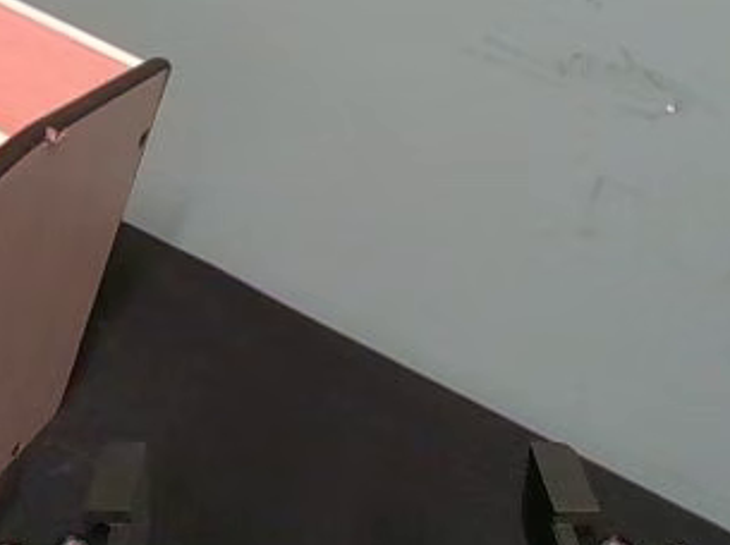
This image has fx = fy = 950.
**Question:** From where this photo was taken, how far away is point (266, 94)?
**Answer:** ~0.415 metres

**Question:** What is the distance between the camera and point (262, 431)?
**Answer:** ~0.363 metres

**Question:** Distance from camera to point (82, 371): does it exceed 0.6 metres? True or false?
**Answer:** false

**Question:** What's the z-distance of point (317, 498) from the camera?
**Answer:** ~0.347 metres

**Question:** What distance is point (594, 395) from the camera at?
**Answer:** ~0.441 metres

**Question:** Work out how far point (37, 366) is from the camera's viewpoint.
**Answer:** ~0.281 metres

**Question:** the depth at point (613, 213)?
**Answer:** ~0.402 metres

